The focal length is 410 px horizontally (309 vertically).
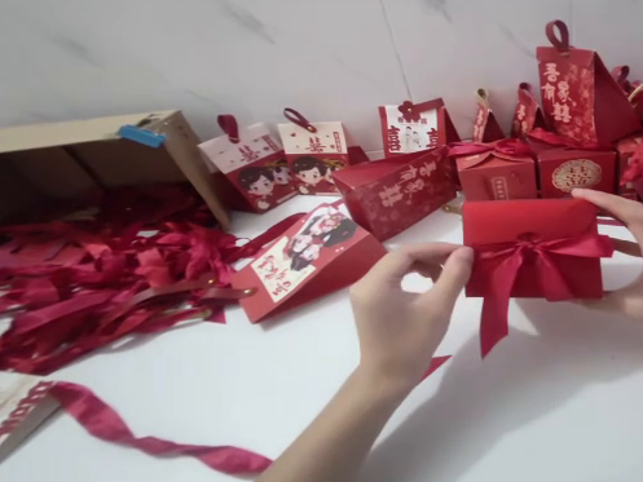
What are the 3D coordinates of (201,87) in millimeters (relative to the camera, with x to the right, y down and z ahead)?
(-165, -286, 627)

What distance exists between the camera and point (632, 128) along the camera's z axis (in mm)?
365

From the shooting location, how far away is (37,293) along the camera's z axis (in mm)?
569

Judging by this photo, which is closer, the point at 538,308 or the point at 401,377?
the point at 401,377

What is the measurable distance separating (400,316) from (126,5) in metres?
0.61

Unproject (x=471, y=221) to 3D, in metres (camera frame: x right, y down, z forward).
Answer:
(0.098, -0.014, 0.265)

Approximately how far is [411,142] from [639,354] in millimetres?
429

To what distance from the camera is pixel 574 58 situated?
340 mm

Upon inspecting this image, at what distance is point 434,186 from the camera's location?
50.7cm

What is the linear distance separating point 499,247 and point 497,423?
15.4cm

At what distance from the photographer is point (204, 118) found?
0.66m

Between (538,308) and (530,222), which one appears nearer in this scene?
(530,222)

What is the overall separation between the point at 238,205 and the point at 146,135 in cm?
17.7

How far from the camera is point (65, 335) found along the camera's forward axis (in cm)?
52.3

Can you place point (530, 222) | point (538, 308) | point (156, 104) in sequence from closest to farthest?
point (530, 222), point (538, 308), point (156, 104)

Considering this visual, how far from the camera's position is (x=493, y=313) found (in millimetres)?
260

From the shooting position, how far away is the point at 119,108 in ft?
2.24

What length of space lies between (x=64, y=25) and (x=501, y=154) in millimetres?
584

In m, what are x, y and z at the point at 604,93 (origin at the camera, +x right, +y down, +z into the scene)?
(0.283, -0.198, 0.333)

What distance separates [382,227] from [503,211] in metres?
0.24

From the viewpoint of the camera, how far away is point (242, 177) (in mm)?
641

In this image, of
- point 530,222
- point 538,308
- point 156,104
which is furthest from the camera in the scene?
point 156,104
